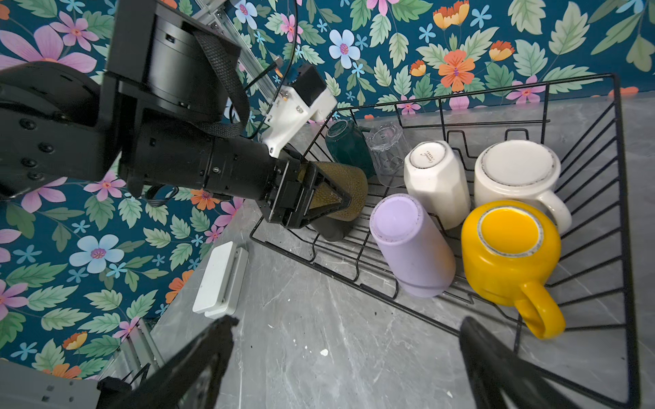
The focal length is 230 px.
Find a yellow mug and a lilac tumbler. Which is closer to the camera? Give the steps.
Yellow mug: at (510, 236), depth ≈ 21.4 cm
Lilac tumbler: at (415, 249), depth ≈ 23.7 cm
Depths: 21.4 < 23.7
Closer to the camera: yellow mug
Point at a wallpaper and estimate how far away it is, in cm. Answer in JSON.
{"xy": [101, 256], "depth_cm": 55.2}
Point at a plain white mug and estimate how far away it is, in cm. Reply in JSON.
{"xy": [517, 166], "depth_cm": 26.7}
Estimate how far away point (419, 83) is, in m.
0.55
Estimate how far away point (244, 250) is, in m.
0.56
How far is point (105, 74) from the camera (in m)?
0.14
